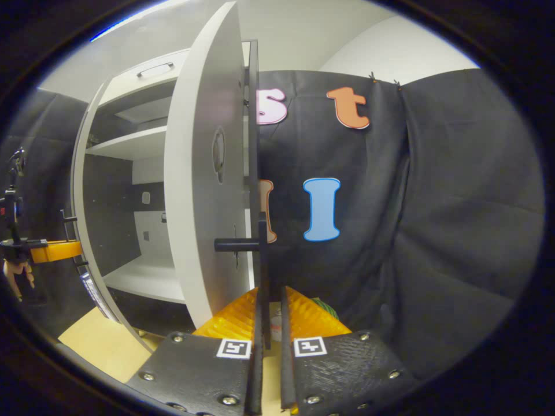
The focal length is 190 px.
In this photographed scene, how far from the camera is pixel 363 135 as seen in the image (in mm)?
704

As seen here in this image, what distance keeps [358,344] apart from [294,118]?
31.27 inches

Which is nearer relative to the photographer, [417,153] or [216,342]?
[216,342]

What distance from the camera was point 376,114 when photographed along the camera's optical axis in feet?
2.226

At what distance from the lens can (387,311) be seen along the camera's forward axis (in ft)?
2.526

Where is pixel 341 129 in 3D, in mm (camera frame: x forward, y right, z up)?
(699, 278, 380)

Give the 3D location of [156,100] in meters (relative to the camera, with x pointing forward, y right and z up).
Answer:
(0.361, -0.337, 0.351)

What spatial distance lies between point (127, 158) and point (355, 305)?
1.337 metres

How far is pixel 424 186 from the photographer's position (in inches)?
24.95

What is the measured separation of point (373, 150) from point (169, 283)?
97.1 cm

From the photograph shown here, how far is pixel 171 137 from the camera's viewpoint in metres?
0.084

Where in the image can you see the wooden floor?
[92, 341]

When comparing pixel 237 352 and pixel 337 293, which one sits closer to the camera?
pixel 237 352

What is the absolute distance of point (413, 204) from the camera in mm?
693

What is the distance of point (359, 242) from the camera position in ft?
2.532

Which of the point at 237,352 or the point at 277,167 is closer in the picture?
the point at 237,352

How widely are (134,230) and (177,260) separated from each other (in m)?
0.696

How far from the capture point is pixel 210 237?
0.115 meters
